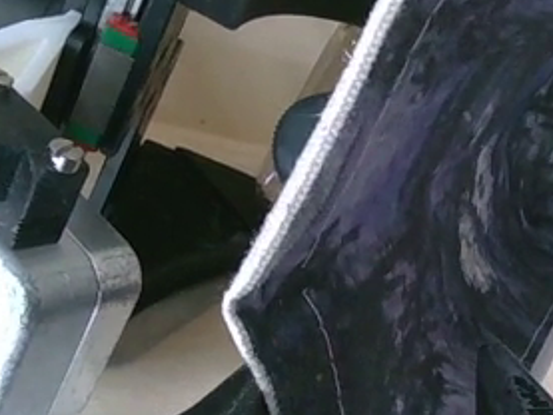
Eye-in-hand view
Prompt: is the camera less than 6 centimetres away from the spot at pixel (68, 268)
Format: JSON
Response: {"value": false}

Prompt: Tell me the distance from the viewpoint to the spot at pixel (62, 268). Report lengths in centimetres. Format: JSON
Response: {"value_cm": 13.7}

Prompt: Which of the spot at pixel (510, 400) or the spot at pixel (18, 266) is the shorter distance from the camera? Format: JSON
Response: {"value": "spot at pixel (510, 400)"}

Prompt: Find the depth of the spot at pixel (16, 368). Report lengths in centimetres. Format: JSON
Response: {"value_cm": 13.5}

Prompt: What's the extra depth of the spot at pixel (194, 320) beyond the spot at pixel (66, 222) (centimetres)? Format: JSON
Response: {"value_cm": 9.9}

